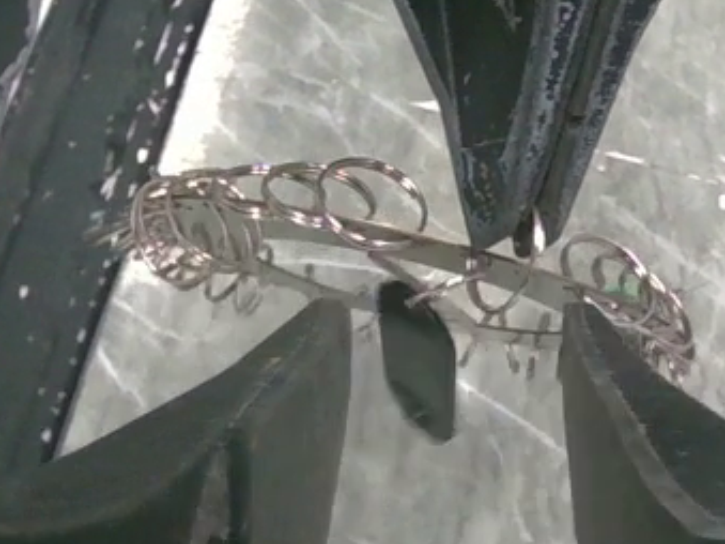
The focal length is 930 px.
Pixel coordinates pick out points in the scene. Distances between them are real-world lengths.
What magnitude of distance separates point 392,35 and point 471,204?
0.28 m

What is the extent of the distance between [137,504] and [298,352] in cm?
4.9

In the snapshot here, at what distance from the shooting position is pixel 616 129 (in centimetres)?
42.5

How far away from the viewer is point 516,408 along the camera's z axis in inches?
15.73

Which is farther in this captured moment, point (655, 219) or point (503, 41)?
point (655, 219)

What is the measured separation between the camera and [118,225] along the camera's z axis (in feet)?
1.34

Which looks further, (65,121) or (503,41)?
(65,121)

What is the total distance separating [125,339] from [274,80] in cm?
13.0

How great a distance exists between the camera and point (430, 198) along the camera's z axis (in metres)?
0.42

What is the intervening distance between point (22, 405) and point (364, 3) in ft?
0.75

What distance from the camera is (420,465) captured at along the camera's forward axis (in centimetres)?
39.5

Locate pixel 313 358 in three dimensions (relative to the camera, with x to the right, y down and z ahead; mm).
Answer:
(-6, 11, 121)

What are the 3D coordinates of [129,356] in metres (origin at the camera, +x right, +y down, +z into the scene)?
(-0.094, 0.034, 0.401)

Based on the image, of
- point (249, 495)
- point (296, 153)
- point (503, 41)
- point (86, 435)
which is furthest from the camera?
point (296, 153)

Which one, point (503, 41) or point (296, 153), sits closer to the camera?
point (503, 41)

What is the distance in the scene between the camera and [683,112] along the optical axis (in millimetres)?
428

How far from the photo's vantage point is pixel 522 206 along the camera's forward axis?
0.518 feet

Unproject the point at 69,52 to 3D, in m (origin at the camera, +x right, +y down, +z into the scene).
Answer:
(-0.128, -0.097, 0.423)

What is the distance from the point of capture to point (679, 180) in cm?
42.1

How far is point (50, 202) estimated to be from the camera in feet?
1.35

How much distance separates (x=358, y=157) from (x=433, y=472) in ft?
0.46

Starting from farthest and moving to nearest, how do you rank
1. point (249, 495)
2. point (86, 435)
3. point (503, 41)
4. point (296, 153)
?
point (296, 153)
point (86, 435)
point (503, 41)
point (249, 495)
